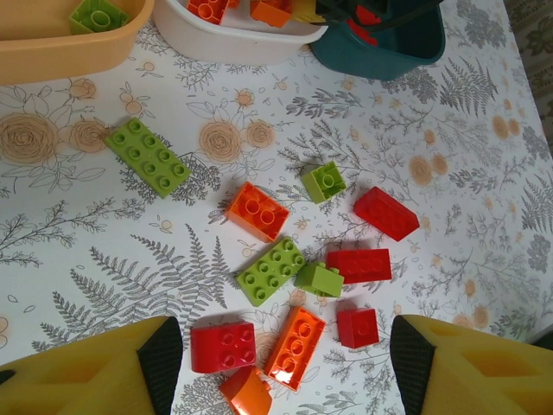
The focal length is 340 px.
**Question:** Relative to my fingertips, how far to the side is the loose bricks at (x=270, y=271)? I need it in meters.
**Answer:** Best guess: 0.011 m to the left.

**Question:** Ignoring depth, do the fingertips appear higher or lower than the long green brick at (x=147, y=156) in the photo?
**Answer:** In the photo, the fingertips appear lower than the long green brick at (x=147, y=156).

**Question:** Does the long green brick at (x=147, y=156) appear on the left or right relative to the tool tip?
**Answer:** Easy: left.

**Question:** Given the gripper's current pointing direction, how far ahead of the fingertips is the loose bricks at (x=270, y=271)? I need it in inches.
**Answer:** Around 6.8 in to go.

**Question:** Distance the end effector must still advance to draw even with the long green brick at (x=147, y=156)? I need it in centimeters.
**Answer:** 18.9 cm forward.

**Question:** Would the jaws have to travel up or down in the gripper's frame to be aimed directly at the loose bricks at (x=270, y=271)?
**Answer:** It's down.

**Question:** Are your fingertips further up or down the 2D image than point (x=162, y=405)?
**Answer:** The fingertips are further up in the 2D image.

